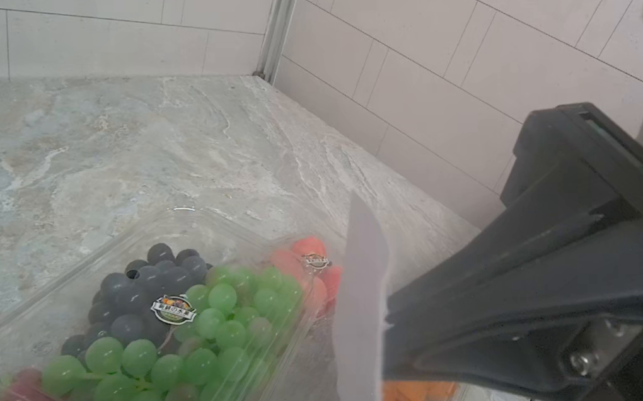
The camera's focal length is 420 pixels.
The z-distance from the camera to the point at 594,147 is 11.0 cm.
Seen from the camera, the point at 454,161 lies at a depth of 74.8 cm.
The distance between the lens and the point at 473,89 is 69.1 cm.
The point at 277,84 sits 93.9 cm from the camera.
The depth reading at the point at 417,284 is 11.8 cm.
